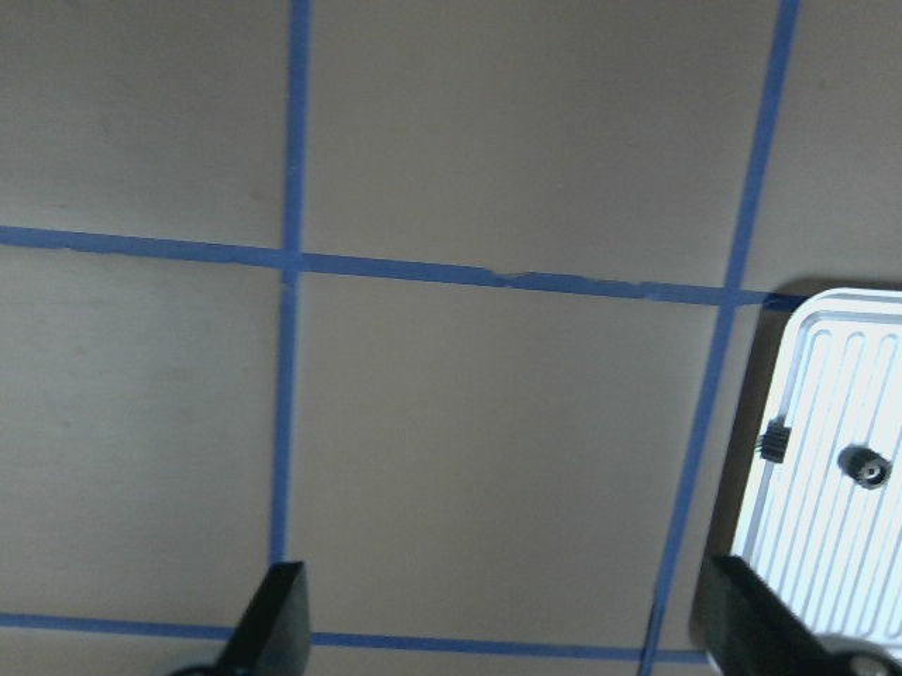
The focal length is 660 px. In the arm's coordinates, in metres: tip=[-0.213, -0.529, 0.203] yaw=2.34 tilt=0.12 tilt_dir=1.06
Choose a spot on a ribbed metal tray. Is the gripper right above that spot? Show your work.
Ribbed metal tray: pixel (819, 531)
Spot straight below the gripper: (462, 357)
Offset right in the picture ≈ 0.218 m
Offset up in the picture ≈ -0.118 m
Picture right, in the arm's axes = (cos(yaw), sin(yaw)) = (cos(2.34), sin(2.34)) = (-0.696, 0.718)
Picture up, in the arm's axes = (-sin(yaw), cos(yaw)) = (-0.718, -0.696)
Move = offset right * picture right + offset up * picture up = 0.218 * (-0.696, 0.718) + (-0.118) * (-0.718, -0.696) = (-0.067, 0.239) m
Target = tip + move = (-0.213, -0.529) + (-0.067, 0.239) = (-0.280, -0.290) m
Distance to move = sqrt((-0.067)^2 + 0.239^2) = 0.248 m
Lined up (within 0.02 m)? 0.248 >= 0.02, so no
